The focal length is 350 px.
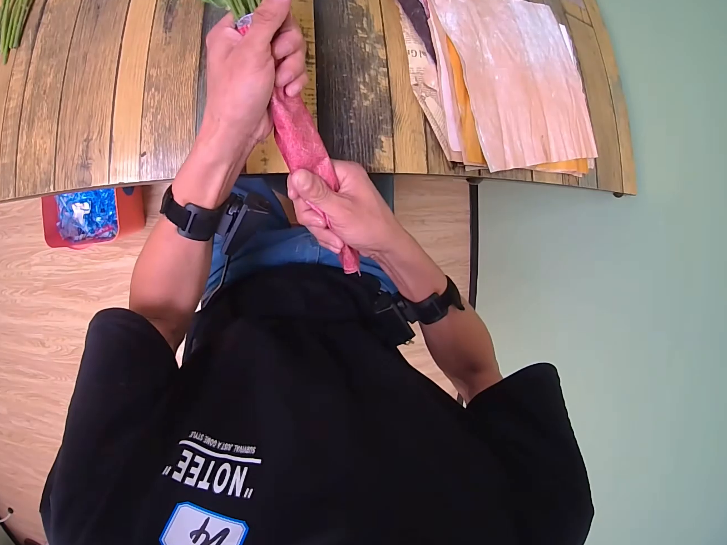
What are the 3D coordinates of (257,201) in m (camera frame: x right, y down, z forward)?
(-0.096, -0.065, 0.300)

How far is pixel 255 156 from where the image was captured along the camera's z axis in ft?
1.12

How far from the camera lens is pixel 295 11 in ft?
1.05

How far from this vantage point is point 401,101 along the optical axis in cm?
37.2

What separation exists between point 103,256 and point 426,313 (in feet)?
3.54

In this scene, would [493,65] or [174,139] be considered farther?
[493,65]

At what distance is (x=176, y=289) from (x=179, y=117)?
0.628ft

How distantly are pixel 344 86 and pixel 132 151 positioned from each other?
25.5 centimetres

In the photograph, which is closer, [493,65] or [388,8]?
[388,8]

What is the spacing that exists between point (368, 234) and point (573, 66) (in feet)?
1.56

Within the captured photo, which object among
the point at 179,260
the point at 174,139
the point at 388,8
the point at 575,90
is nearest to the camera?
the point at 179,260

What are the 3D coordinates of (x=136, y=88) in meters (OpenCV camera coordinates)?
(-0.254, -0.213, 0.289)

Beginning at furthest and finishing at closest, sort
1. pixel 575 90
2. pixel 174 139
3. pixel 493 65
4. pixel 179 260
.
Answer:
pixel 575 90, pixel 493 65, pixel 174 139, pixel 179 260

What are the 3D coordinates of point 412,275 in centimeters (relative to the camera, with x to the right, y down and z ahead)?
(5.3, 0.4, 36.8)

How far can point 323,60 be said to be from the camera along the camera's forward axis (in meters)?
0.34

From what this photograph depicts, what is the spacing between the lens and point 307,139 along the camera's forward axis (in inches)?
10.68

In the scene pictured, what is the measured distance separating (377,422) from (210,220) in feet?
0.72

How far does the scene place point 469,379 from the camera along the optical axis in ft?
1.35

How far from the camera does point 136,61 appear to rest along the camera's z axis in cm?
28.2

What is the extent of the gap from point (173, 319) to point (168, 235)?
99 mm

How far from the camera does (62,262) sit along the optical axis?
0.88 m

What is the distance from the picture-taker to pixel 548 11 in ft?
1.29

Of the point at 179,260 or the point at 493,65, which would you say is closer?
the point at 179,260
